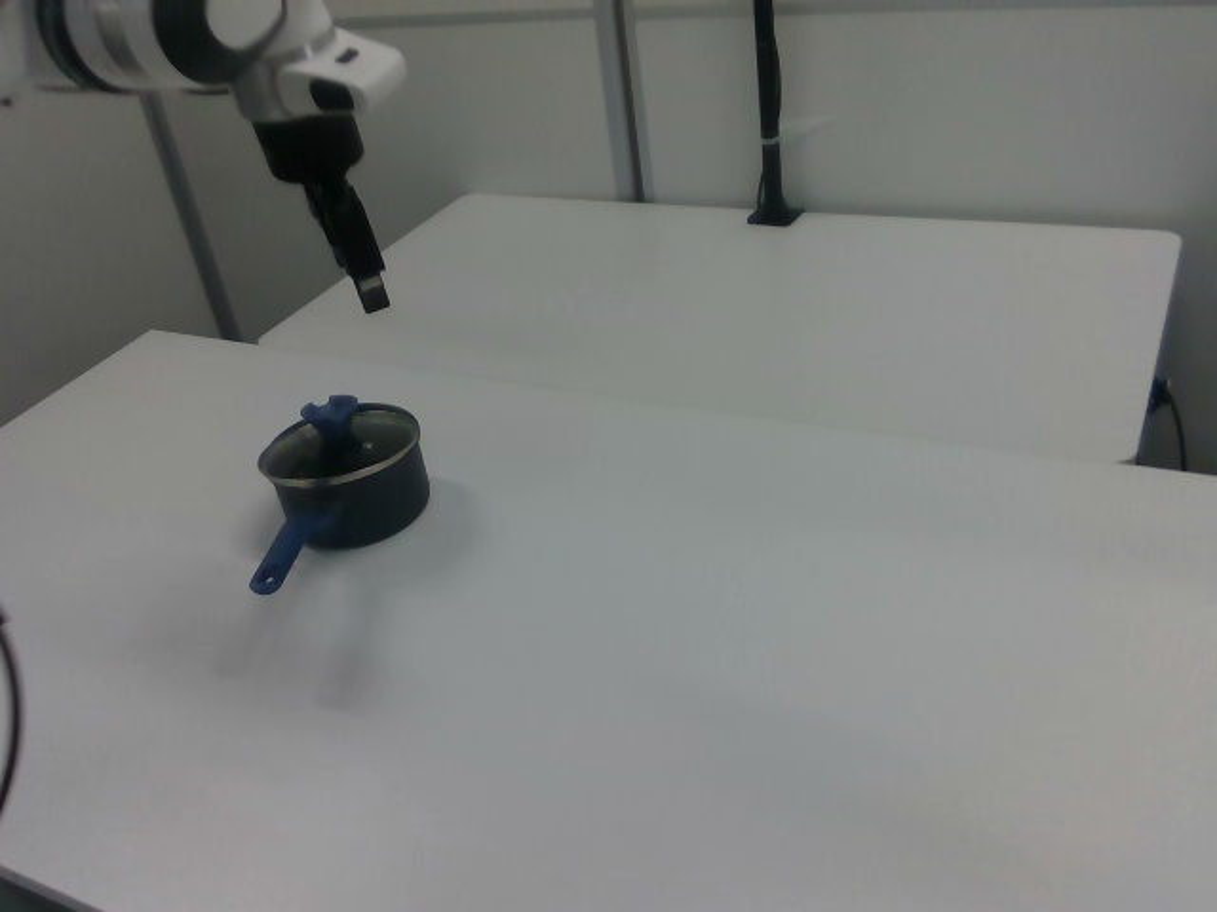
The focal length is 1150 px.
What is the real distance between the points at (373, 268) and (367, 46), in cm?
16.5
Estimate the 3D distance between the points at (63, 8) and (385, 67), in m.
0.212
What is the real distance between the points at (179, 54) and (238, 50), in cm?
3.8
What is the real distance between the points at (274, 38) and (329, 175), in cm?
11.1
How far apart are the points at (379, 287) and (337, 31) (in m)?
0.196
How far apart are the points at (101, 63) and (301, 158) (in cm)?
16.2
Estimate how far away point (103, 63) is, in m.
0.748
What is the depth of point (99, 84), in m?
0.776
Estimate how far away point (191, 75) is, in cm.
74.2
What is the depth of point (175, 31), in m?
0.718
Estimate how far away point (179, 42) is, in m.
0.723
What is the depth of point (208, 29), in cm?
72.7
